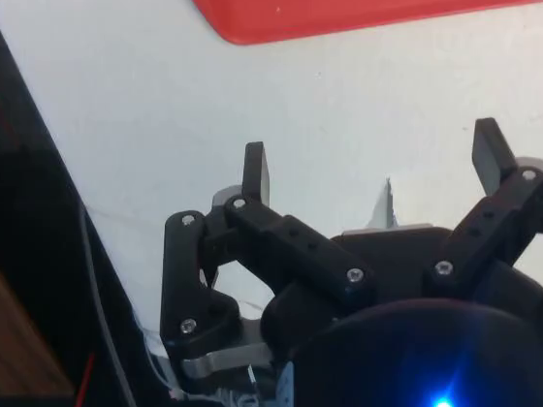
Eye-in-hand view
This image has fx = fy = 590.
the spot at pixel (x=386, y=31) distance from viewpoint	56.7 centimetres
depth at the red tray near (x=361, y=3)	54.8 centimetres
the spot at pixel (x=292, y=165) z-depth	68.7 centimetres
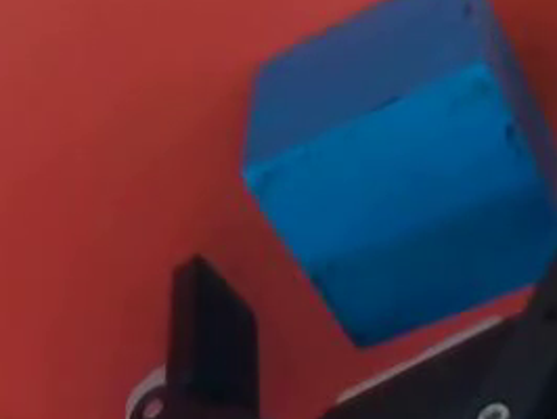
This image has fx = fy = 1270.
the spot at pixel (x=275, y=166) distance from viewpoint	22.9 centimetres
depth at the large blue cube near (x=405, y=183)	22.8 centimetres
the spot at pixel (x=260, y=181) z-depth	23.1 centimetres
